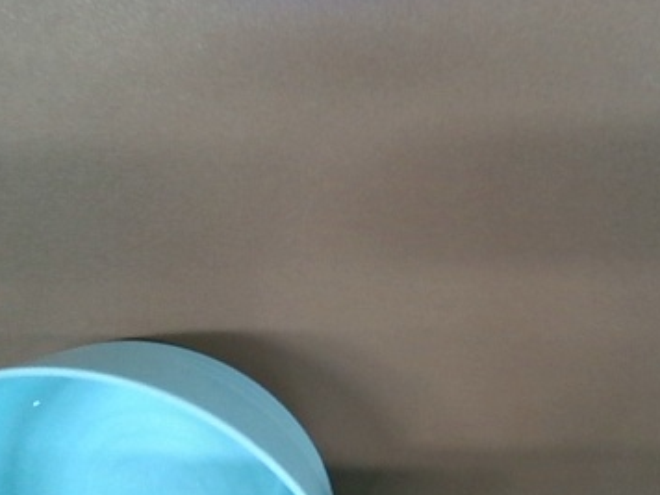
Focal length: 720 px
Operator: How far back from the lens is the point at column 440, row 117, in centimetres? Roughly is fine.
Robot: 16 centimetres
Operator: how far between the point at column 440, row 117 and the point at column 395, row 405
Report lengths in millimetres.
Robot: 72 millimetres
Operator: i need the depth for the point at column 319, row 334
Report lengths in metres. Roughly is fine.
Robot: 0.18 metres
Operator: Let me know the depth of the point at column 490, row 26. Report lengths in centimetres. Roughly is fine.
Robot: 16 centimetres
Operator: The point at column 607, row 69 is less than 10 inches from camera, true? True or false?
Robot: true
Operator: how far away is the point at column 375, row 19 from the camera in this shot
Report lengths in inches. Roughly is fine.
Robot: 6 inches
